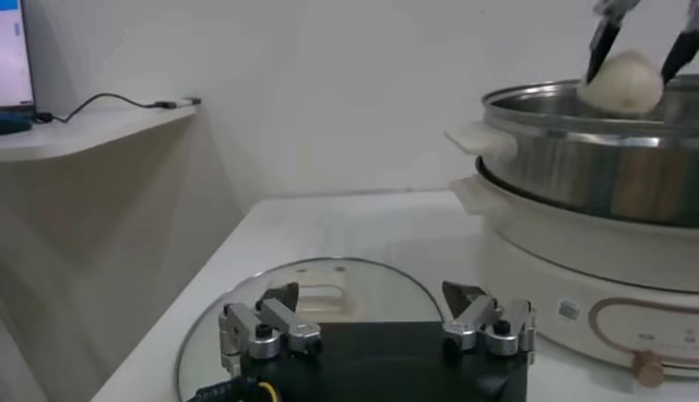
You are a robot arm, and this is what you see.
Prompt: Judging from the image, how far is the cover at (x=329, y=286) from the spot at pixel (x=56, y=202)?
A: 1544 millimeters
B: 411 millimeters
C: 796 millimeters
D: 212 millimeters
Response: C

Prompt: Work out how far the spot at pixel (x=307, y=299) is from the camera's viewpoint.
A: 374 millimeters
B: 170 millimeters
Response: A

Prompt: For this image, determine the depth of the spot at pixel (x=95, y=194).
A: 426 millimeters
B: 796 millimeters
Response: B

Prompt: What depth does the camera see the spot at pixel (x=213, y=316) at?
A: 910 millimeters
B: 436 millimeters
Response: B

Prompt: What's the length of the vector from the spot at pixel (x=26, y=136) to the spot at pixel (x=95, y=194)?
A: 230 millimeters
B: 335 millimeters
Response: B

Prompt: Check if the spot at pixel (x=132, y=181) is closer to camera than the spot at pixel (x=561, y=303).
A: Yes
B: No
Response: B

Prompt: Which is nearer to the camera, would you say: the spot at pixel (x=56, y=202) or the cover at (x=329, y=286)?
A: the cover at (x=329, y=286)
B: the spot at pixel (x=56, y=202)
Response: A

